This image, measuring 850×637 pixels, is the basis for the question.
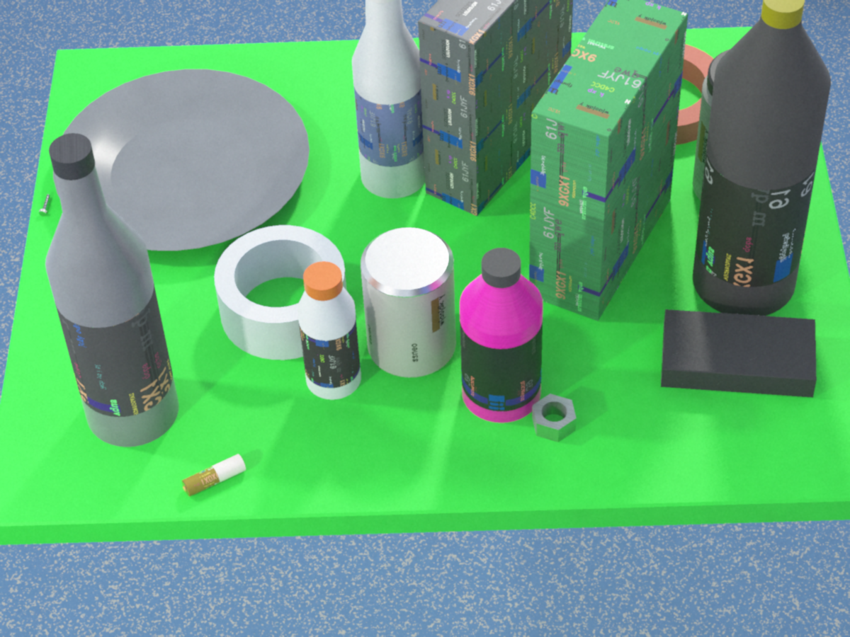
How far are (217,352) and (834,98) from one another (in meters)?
1.66

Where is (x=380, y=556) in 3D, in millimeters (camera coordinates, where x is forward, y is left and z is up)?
(2499, 57, -307)

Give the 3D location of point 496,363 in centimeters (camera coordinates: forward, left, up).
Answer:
(151.1, -5.6, -3.5)

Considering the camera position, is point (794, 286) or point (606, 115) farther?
point (794, 286)

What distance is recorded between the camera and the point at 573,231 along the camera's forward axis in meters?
1.57

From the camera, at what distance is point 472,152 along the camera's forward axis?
1659mm

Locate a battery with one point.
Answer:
[213,475]

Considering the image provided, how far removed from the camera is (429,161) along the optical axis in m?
1.70

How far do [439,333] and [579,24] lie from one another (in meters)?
1.68

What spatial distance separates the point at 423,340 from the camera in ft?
5.13

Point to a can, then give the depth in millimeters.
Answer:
(409, 301), 1524 millimeters

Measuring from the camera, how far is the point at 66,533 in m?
1.53

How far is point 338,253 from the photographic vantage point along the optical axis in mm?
1629

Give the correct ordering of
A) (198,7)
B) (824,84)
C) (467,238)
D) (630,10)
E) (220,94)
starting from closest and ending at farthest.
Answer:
1. (824,84)
2. (630,10)
3. (467,238)
4. (220,94)
5. (198,7)

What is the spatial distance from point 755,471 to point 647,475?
3.35 inches

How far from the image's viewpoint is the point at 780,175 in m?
1.50

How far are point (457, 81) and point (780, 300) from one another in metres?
0.33

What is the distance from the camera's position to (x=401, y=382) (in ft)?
5.25

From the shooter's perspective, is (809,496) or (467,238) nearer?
(809,496)
